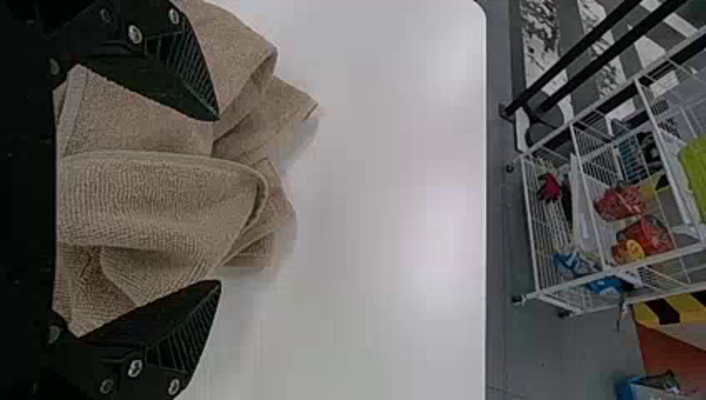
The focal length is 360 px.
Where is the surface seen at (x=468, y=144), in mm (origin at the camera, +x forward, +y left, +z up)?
(486, -148, 73)

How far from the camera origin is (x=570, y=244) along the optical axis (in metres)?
1.567

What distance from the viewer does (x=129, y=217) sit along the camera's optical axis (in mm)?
201

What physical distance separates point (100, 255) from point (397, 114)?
1.150 feet

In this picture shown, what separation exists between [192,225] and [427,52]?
454mm

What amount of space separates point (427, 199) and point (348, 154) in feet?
0.337

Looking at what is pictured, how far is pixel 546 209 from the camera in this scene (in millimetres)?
1633

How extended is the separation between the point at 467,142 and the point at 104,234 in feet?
1.374

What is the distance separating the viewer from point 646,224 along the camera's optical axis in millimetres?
1214

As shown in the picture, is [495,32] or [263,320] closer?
[263,320]

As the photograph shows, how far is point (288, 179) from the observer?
0.353 m

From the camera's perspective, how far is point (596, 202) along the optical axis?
1303 mm

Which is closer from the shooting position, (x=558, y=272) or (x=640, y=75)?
(x=640, y=75)

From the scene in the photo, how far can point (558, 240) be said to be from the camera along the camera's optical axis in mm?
1567

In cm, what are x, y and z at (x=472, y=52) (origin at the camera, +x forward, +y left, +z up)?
(60.0, -18.9, 24.3)

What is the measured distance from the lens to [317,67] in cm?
44.2

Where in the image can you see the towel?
(159, 200)

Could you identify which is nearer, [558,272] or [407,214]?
[407,214]
